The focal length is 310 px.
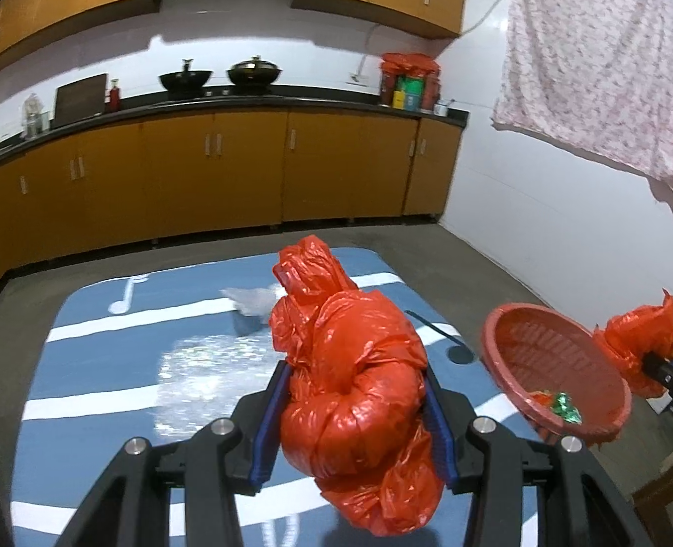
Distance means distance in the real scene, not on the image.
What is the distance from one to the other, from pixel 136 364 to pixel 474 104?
83.96 inches

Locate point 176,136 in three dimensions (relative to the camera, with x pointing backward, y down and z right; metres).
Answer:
(-1.226, -0.670, -0.772)

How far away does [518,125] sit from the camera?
133.6 centimetres

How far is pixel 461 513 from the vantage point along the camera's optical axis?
176 mm

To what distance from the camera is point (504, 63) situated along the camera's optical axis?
4.239ft

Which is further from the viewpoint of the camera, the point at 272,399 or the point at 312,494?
the point at 312,494

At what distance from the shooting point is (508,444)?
59 millimetres

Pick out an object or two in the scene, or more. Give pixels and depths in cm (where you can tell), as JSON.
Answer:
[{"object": "crumpled red plastic bag", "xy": [356, 390], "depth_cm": 8.9}, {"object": "flowered cloth", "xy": [605, 74]}, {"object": "blue striped cloth", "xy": [106, 367], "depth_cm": 26.5}]

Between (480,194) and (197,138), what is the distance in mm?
1655

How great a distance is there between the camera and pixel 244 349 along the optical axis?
1.030 feet

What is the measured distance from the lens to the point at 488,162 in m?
1.640

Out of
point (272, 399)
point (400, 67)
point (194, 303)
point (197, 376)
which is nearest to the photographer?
point (272, 399)

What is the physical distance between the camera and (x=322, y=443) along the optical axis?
77 mm

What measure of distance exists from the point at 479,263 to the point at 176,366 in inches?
69.52

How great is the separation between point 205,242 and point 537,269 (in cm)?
184.1

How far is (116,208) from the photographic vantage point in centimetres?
126.3

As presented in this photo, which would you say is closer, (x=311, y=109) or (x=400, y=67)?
(x=311, y=109)

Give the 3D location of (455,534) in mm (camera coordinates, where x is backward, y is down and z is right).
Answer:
(-160, 203, 90)
